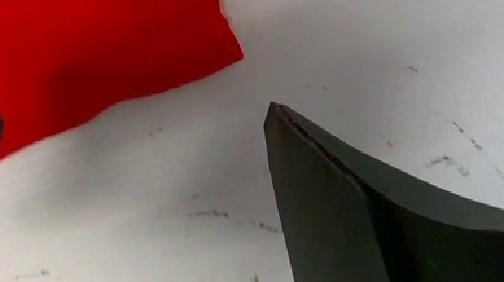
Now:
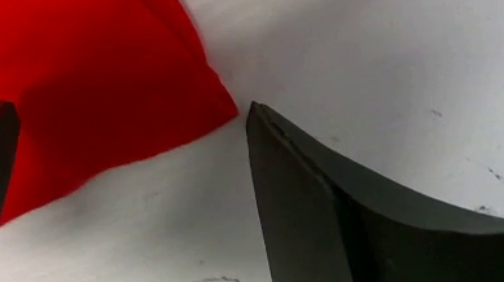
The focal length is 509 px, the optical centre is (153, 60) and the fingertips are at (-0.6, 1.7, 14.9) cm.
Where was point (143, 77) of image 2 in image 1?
[161, 18]
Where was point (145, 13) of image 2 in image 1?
out of view
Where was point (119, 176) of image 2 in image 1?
[129, 110]
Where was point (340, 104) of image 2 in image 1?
[331, 55]
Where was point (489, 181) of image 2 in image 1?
[453, 134]
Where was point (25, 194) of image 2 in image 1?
[37, 124]
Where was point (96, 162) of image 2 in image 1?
[107, 98]
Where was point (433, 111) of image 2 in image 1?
[411, 68]
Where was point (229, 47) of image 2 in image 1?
out of view
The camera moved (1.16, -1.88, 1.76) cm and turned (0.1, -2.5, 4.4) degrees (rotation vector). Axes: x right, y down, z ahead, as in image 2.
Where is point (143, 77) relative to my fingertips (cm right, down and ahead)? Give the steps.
In image 1: (161, 18)
Lens distortion: small
With the camera's turn undone = (161, 18) rotated by (-0.1, 2.5, -4.4) degrees = (180, 17)
Shift in y = 17 - 77 = -60 px
Pixels from centre = 17 - 60 = -43 px
Depth = (focal length · move down - pixels from centre · move ahead) / shift = (509 · (-1.88) - (-43) · 1.76) / (-60) = (-956.92 - (-75.68)) / (-60) = -881.24 / (-60) = 14.7 cm
Right of the camera = (x - centre x) · depth / focal length = (143 - 153) · 14.7 / 509 = -0.3 cm
Down from the camera = (y - centre y) · depth / focal length = (77 - 60) · 14.7 / 509 = 0.5 cm
Offset = (right, down, depth) - fingertips = (-0.3, 0.5, 14.7) - (-0.6, 1.7, 14.9) = (0.3, -1.2, -0.2) cm
Is that point where the fingertips would close? maybe
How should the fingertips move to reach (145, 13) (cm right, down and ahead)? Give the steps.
In image 1: out of view, so can't triangulate
Estimated depth ≈ 14.4 cm
Right of the camera = (x - centre x) · depth / focal length = (145 - 153) · 14.4 / 509 = -0.2 cm
Down from the camera = (y - centre y) · depth / focal length = (13 - 60) · 14.4 / 509 = -1.3 cm
Offset = (right, down, depth) - fingertips = (-0.2, -1.3, 14.4) - (-0.6, 1.7, 14.9) = (0.4, -3.0, -0.5) cm
Is that point where the fingertips would close? no
